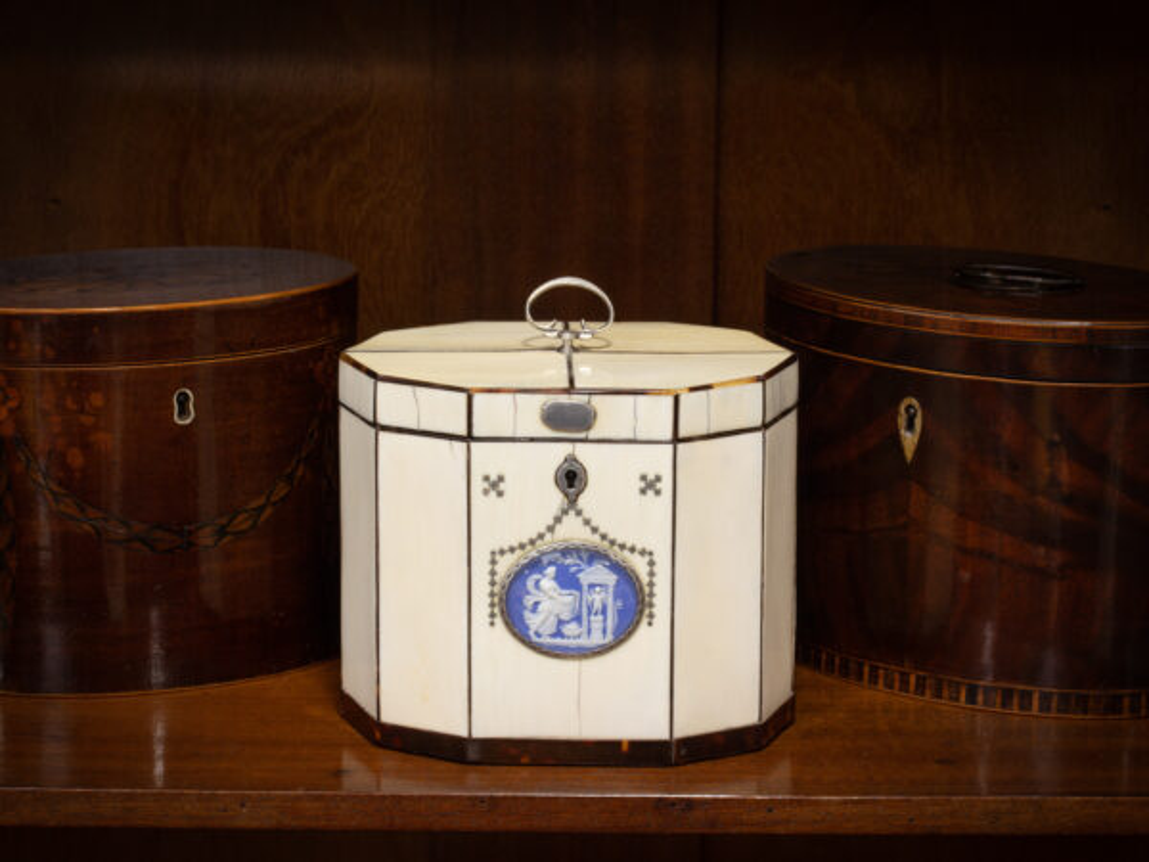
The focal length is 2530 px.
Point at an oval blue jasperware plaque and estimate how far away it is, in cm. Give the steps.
Location: (571, 600)
Edge pixels: (502, 600), (642, 600)
Span in the image = 642 − 502 = 140 px
Actual span ≈ 3.8 cm
Distance from the camera = focal length × actual span / span in the image = 2530 × 3.8 / 140 = 68.7 cm
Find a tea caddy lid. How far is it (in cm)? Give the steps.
Location: (567, 355)
Edge pixels: (345, 355), (789, 355)
Span in the image = 789 − 345 = 444 px
Actual span ≈ 12.5 cm
Distance from the camera = focal length × actual span / span in the image = 2530 × 12.5 / 444 = 71.2 cm
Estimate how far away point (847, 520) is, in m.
0.761
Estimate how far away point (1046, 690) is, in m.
0.745
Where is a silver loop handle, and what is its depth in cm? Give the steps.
Location: (556, 324)
Edge pixels: (527, 305), (613, 311)
Span in the image = √((613 − 527)² + (311 − 305)²) = 86 px
Actual span ≈ 2.5 cm
Distance from the camera = focal length × actual span / span in the image = 2530 × 2.5 / 86 = 73.5 cm
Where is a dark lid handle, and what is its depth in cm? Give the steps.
Location: (1015, 278)
Edge pixels: (954, 276), (1084, 284)
Span in the image = √((1084 − 954)² + (284 − 276)²) = 130 px
Actual span ≈ 3.9 cm
Distance from the camera = focal length × actual span / span in the image = 2530 × 3.9 / 130 = 75.9 cm
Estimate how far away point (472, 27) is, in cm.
88.4
